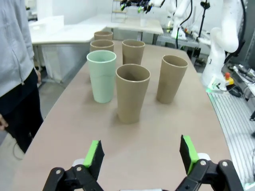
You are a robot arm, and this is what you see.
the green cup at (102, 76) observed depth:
416 mm.
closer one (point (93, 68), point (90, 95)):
Point (93, 68).
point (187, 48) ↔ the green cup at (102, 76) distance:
2423 mm.
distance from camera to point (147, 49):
913 mm.
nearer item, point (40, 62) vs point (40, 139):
Point (40, 139).
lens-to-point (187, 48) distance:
2368 mm.
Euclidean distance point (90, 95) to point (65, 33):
991 mm.
